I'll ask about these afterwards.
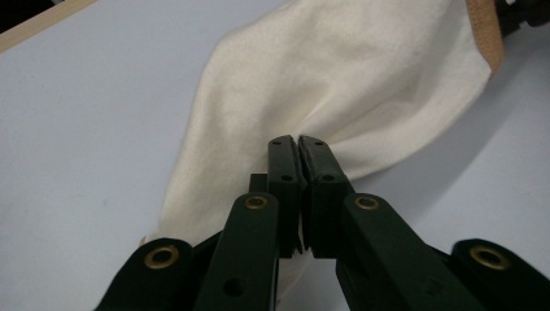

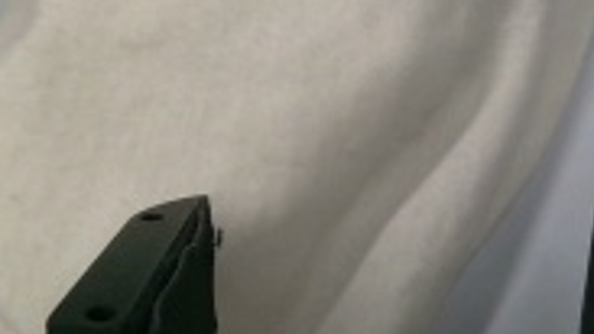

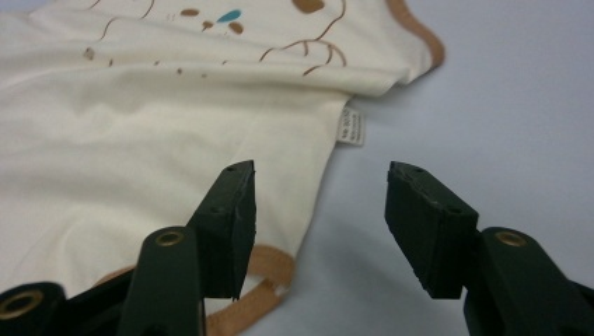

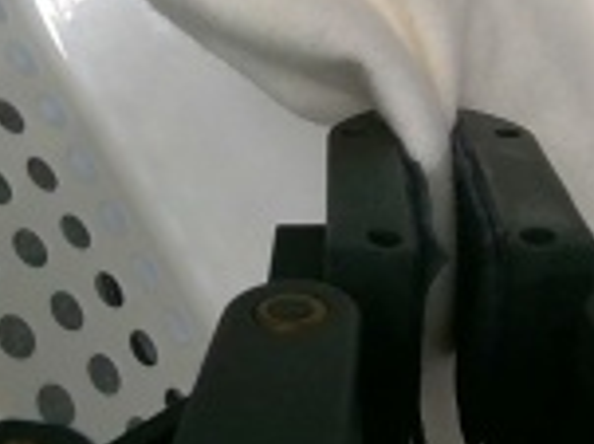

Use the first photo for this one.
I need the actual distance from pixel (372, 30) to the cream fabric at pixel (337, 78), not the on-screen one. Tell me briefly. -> From pixel (372, 30) to the cream fabric at pixel (337, 78) it is 2.1 cm.
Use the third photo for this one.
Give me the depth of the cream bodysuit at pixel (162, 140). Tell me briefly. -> Looking through the camera, the cream bodysuit at pixel (162, 140) is about 19.1 cm away.
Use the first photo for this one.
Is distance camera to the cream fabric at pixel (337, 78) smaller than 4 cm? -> No
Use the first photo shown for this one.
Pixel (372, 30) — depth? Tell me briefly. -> The distance between the lens and pixel (372, 30) is 10.5 cm.
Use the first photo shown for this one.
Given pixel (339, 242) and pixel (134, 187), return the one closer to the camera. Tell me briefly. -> Pixel (339, 242) and pixel (134, 187) differ in depth, and the closer of them is pixel (339, 242).
